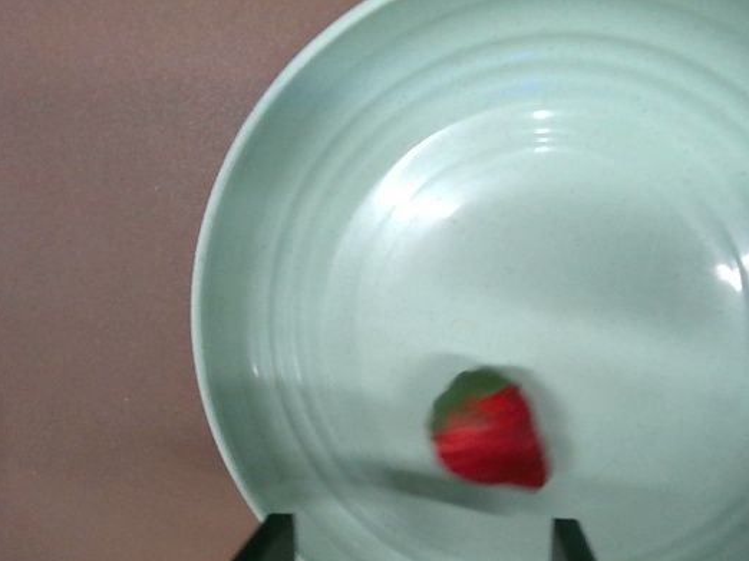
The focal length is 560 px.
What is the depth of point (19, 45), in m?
0.17
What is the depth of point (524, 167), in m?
0.16
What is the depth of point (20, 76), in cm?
17.3
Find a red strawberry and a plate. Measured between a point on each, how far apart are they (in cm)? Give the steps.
Red strawberry: at (484, 432), depth ≈ 16.5 cm
Plate: at (636, 205), depth ≈ 15.4 cm
Gap in the image plane ≈ 7.7 cm
Depth gap = 16.5 − 15.4 = 1.1 cm
Distance = √(gap in the image plane² + depth gap²) = √(7.7² + 1.1²) = 7.8 cm
